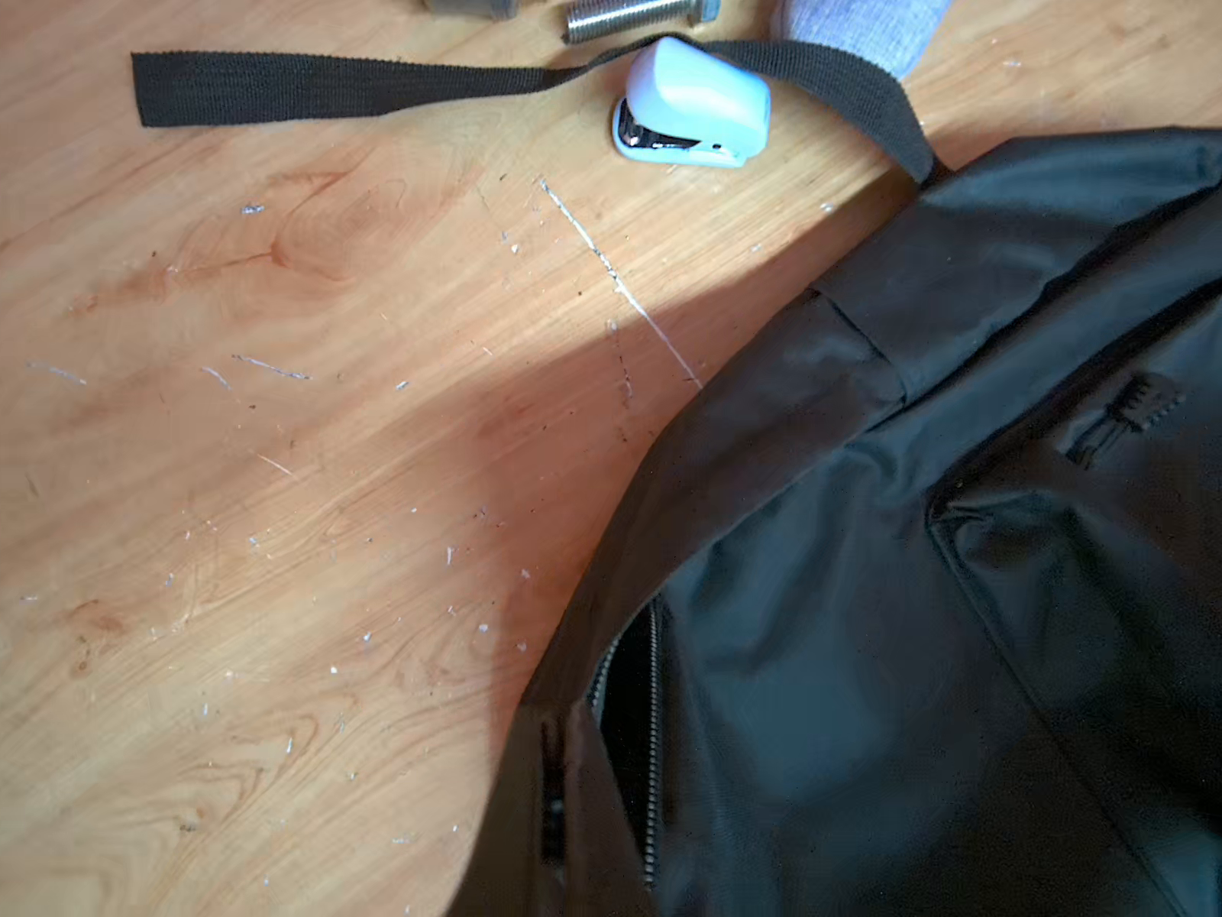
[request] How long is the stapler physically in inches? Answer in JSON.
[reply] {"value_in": 2}
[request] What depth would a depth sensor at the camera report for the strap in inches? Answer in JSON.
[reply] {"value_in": 9}
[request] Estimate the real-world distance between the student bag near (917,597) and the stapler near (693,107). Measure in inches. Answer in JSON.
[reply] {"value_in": 8}
